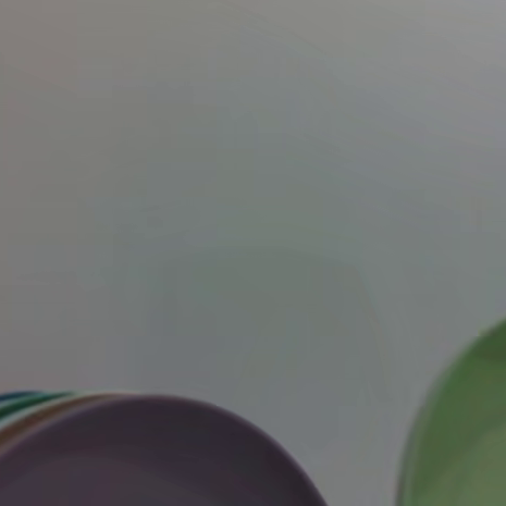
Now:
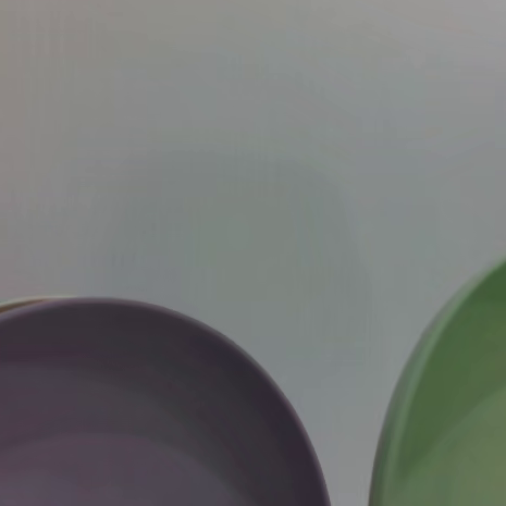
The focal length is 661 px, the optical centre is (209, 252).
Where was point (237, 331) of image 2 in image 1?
[276, 420]
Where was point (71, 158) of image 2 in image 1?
[123, 262]
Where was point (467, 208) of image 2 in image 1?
[491, 299]
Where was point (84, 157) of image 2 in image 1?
[134, 261]
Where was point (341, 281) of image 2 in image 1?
[373, 371]
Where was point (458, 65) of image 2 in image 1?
[475, 167]
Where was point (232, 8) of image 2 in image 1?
[264, 125]
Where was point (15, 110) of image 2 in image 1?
[75, 222]
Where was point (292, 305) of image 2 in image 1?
[327, 394]
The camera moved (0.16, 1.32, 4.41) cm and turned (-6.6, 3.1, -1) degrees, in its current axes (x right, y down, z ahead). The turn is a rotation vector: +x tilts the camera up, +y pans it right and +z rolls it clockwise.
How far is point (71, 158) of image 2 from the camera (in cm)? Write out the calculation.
Same point in image 1: (123, 262)
Lens distortion: small
Without the rotation = (123, 262) rotated by (6.6, -3.1, 1) degrees = (86, 184)
Disparity in y = 184 - 158 = 26 px
Pixels from centre = 184 - 252 = -68 px
Depth = (focal length × move down - pixels from centre × move ahead) / disparity = (661 × 1.32 - (-68) × 4.41) / 26 = (872.52 - (-299.88)) / 26 = 1172.4 / 26 = 45.1 cm
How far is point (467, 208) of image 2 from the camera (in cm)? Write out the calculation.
Same point in image 1: (491, 299)
Lens distortion: small
Without the rotation = (491, 299) rotated by (6.6, -3.1, 1) degrees = (449, 227)
Disparity in y = 227 - 208 = 19 px
Pixels from centre = 227 - 252 = -25 px
Depth = (focal length × move down - pixels from centre × move ahead) / disparity = (661 × 1.32 - (-25) × 4.41) / 19 = (872.52 - (-110.25)) / 19 = 982.77 / 19 = 51.7 cm
